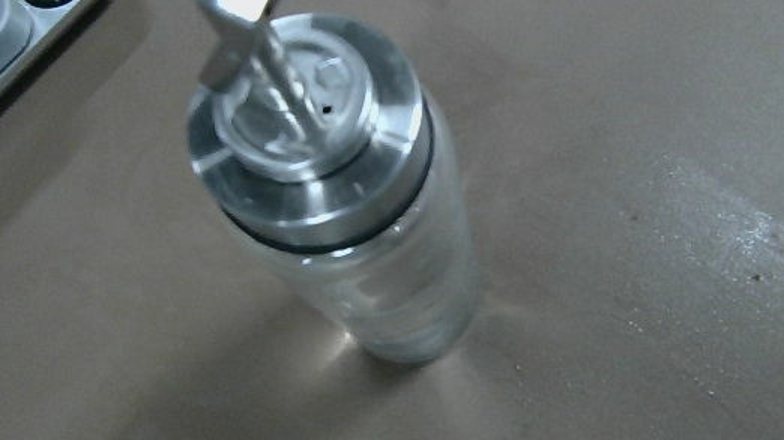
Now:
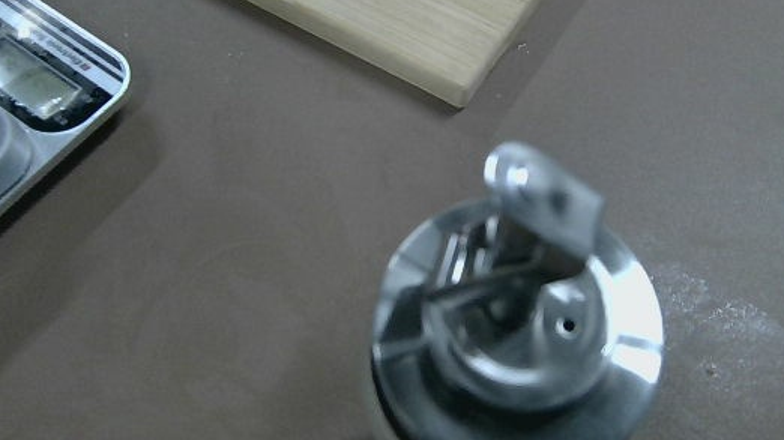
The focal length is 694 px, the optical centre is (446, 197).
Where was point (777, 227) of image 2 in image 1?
[718, 84]
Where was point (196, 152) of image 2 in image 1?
[177, 25]
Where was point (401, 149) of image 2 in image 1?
[362, 17]
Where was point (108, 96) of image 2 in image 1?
out of view
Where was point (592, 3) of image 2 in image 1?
out of view
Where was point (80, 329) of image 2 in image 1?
[81, 179]
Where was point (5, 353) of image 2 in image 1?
[21, 199]
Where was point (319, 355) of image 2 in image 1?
hidden
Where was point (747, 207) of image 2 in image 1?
[690, 65]
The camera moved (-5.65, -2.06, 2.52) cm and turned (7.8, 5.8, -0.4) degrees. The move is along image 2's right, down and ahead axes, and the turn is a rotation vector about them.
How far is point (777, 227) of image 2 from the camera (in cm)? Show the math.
In image 1: (718, 84)
Lens distortion: small
With the camera's turn undone = (718, 84) rotated by (-7.8, -5.8, 0.4) degrees = (637, 183)
Parallax in x = 637 - 777 = -140 px
Pixels from centre = 637 - 446 = 191 px
Depth = (focal length * move right - pixels from centre * move ahead) / parallax = (694 * (-5.65) - 191 * 2.52) / (-140) = (-3921.1 - 481.32) / (-140) = -4402.42 / (-140) = 31.4 cm
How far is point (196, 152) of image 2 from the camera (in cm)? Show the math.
In image 1: (177, 25)
Lens distortion: small
With the camera's turn undone = (177, 25) rotated by (-7.8, -5.8, 0.4) degrees = (101, 115)
Parallax in x = 101 - 196 = -95 px
Pixels from centre = 101 - 446 = -345 px
Depth = (focal length * move right - pixels from centre * move ahead) / parallax = (694 * (-5.65) - (-345) * 2.52) / (-95) = (-3921.1 - (-869.4)) / (-95) = -3051.7 / (-95) = 32.1 cm
